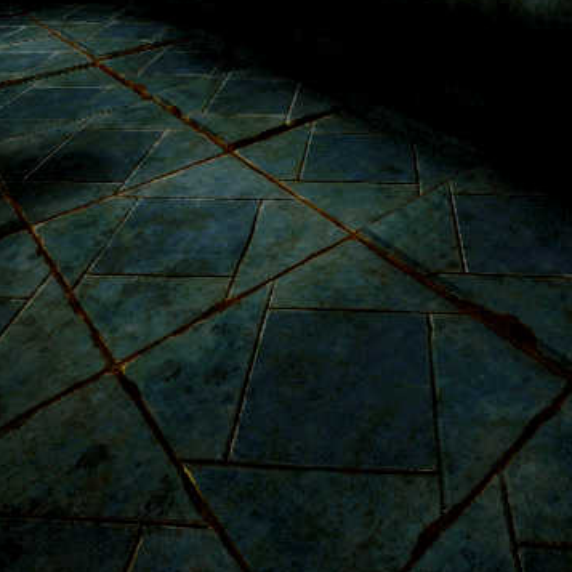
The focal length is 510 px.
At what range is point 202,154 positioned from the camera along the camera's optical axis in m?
2.65

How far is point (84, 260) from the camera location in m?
2.09

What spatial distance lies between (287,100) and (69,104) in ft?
4.64

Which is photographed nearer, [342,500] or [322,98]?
[342,500]

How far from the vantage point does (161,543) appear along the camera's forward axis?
1291 millimetres

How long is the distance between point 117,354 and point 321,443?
71 cm

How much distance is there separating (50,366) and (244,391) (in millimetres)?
620

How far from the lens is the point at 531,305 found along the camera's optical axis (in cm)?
164

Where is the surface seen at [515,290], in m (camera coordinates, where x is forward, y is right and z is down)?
(1.69, 0.79, 0.01)

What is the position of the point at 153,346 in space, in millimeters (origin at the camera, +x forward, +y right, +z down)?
(1726, -411, 180)

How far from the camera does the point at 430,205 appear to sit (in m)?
2.09

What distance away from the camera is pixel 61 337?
1.80 meters

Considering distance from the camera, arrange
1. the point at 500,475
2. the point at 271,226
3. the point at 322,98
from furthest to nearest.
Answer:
the point at 322,98 > the point at 271,226 > the point at 500,475

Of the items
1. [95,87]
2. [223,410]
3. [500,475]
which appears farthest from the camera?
[95,87]

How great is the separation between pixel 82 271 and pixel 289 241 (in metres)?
0.78

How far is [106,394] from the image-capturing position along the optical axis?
1610mm

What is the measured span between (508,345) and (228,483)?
91 centimetres

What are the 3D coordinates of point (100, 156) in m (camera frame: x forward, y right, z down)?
(2.72, -0.95, -0.69)

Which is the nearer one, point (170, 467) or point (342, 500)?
point (342, 500)

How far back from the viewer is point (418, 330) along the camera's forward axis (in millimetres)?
1659

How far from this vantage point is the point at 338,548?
1231mm

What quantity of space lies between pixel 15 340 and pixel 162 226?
26.8 inches

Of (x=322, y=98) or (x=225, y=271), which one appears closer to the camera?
(x=225, y=271)
